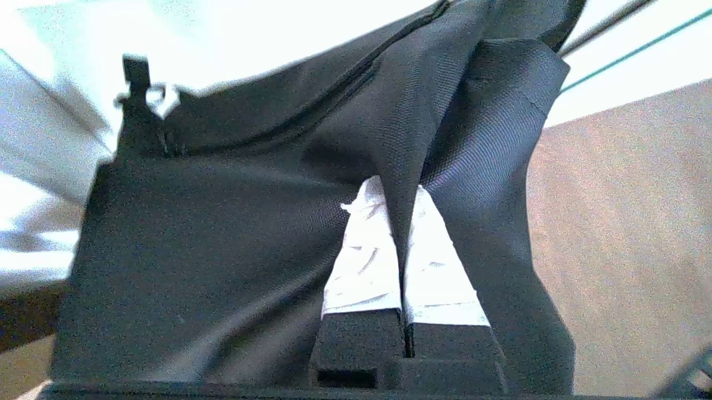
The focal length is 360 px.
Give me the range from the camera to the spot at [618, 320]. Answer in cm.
About 99.8 centimetres.

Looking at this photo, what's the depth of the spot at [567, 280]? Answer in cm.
About 100.2 centimetres.

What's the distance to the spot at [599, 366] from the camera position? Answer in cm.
About 94.9 centimetres.

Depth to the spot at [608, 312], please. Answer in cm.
About 100.1 centimetres.

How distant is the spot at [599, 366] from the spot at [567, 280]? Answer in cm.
About 23.1 centimetres.

